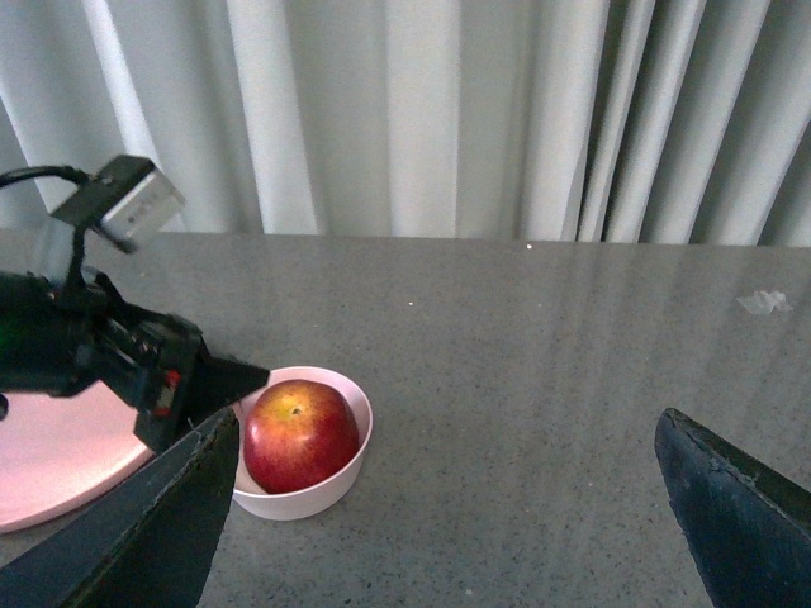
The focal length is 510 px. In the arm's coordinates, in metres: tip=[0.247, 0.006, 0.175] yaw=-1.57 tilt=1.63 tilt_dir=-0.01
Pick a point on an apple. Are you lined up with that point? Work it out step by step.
Apple: at (302, 440)
Spot straight below the gripper: below the picture
Error right in the picture ≈ -0.081 m
Error up in the picture ≈ 0.180 m
Picture right, in the arm's axes = (cos(yaw), sin(yaw)) = (cos(-1.57), sin(-1.57)) = (0.001, -1.000)
Picture up, in the arm's axes = (-sin(yaw), cos(yaw)) = (1.000, 0.001)
Move = error right × picture right + error up × picture up = -0.081 × (0.001, -1.000) + 0.180 × (1.000, 0.001) = (0.180, 0.081) m
New position = tip + move = (0.247, 0.006) + (0.180, 0.081) = (0.427, 0.087) m
Length of the move = √(0.180² + 0.081²) = 0.197 m
Lined up (within 0.02 m)? 0.197 ≥ 0.02, so no
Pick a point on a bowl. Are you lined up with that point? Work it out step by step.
Bowl: at (302, 503)
Spot straight below the gripper: below the picture
Error right in the picture ≈ -0.083 m
Error up in the picture ≈ 0.164 m
Picture right, in the arm's axes = (cos(yaw), sin(yaw)) = (cos(-1.57), sin(-1.57)) = (0.001, -1.000)
Picture up, in the arm's axes = (-sin(yaw), cos(yaw)) = (1.000, 0.001)
Move = error right × picture right + error up × picture up = -0.083 × (0.001, -1.000) + 0.164 × (1.000, 0.001) = (0.164, 0.083) m
New position = tip + move = (0.247, 0.006) + (0.164, 0.083) = (0.411, 0.089) m
Length of the move = √(0.164² + 0.083²) = 0.184 m
Lined up (within 0.02 m)? 0.184 ≥ 0.02, so no
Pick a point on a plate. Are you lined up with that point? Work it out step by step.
Plate: at (71, 449)
Spot straight below the gripper: below the picture
Error right in the picture ≈ -0.284 m
Error up in the picture ≈ 0.231 m
Picture right, in the arm's axes = (cos(yaw), sin(yaw)) = (cos(-1.57), sin(-1.57)) = (0.001, -1.000)
Picture up, in the arm's axes = (-sin(yaw), cos(yaw)) = (1.000, 0.001)
Move = error right × picture right + error up × picture up = -0.284 × (0.001, -1.000) + 0.231 × (1.000, 0.001) = (0.231, 0.284) m
New position = tip + move = (0.247, 0.006) + (0.231, 0.284) = (0.478, 0.290) m
Length of the move = √(0.231² + 0.284²) = 0.366 m
Lined up (within 0.02 m)? 0.366 ≥ 0.02, so no
